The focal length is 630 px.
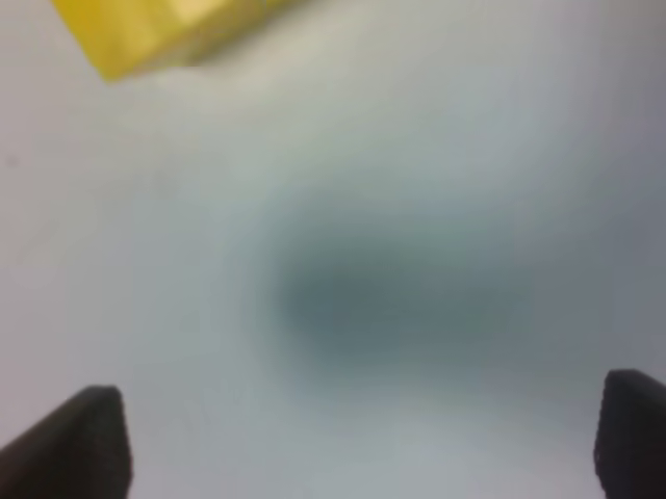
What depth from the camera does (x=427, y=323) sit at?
0.15 metres

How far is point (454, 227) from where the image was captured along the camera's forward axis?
142 mm

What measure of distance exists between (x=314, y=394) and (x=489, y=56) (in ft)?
0.29

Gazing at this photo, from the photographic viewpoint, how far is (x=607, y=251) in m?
0.14

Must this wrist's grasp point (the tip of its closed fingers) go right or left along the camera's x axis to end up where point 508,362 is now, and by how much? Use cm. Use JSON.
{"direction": "right", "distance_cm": 3.9}

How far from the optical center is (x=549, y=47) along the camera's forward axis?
0.13 meters

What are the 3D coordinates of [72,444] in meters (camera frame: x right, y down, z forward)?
(-0.040, 0.030, 0.098)

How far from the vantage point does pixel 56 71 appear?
139 millimetres

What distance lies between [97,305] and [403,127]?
0.09 meters

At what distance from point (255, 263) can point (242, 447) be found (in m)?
0.05

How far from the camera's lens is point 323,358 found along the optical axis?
0.514 ft

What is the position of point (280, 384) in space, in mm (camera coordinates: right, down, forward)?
(-14, 34, 159)

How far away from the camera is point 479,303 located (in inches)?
5.81

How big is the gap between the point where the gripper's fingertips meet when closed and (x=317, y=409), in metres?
0.04

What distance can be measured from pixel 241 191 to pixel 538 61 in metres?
0.07

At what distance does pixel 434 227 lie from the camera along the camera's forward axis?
0.14m

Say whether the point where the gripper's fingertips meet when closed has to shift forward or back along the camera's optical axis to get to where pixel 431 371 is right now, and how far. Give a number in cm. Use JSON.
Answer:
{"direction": "forward", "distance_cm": 3.4}

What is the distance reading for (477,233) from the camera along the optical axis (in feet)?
0.47

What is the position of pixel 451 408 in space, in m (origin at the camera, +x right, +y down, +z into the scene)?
(0.028, 0.039, 0.157)

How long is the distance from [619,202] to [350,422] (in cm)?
8.2

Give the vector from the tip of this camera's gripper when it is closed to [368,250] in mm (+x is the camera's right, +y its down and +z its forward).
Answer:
(5, -30, 26)

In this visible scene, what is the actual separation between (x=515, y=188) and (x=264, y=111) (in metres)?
0.06
